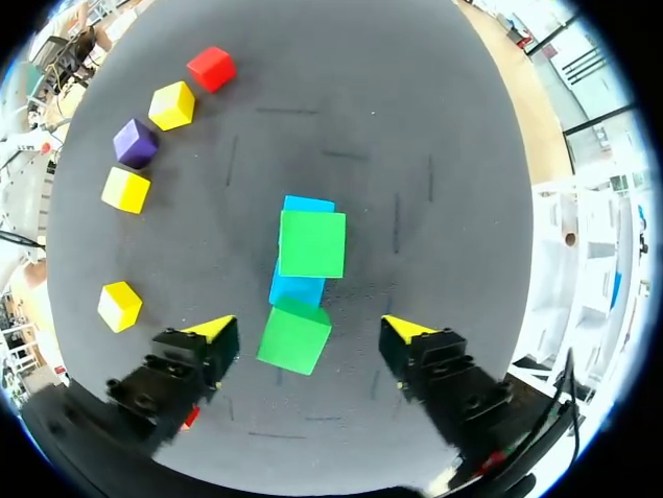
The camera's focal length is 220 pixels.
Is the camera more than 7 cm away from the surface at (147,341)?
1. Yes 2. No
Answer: 1. Yes
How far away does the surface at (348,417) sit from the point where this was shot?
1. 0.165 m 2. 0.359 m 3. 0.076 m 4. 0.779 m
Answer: 1. 0.165 m
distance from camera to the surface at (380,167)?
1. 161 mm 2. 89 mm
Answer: 1. 161 mm
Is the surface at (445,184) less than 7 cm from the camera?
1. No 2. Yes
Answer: 1. No
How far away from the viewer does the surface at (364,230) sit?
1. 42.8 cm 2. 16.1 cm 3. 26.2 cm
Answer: 2. 16.1 cm
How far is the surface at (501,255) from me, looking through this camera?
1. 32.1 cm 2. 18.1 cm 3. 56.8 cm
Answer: 2. 18.1 cm
